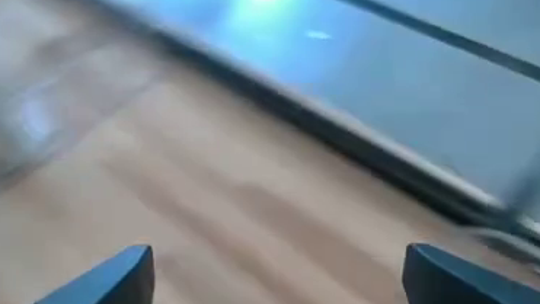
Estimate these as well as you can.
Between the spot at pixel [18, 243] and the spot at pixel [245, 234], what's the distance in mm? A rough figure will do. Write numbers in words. One hundred ninety-one millimetres.
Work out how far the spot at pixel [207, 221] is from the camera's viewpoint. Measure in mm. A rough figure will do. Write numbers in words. Three hundred ninety-one millimetres.
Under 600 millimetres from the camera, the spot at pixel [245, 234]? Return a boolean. True
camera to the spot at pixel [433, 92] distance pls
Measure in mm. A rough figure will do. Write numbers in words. One thousand three hundred twenty-five millimetres.
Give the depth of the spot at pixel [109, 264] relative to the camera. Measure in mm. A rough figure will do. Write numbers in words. Ninety millimetres.
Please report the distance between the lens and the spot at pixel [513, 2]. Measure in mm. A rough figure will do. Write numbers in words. One thousand six hundred sixty-six millimetres.
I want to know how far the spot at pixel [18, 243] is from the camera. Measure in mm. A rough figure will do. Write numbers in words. Three hundred eighty millimetres.
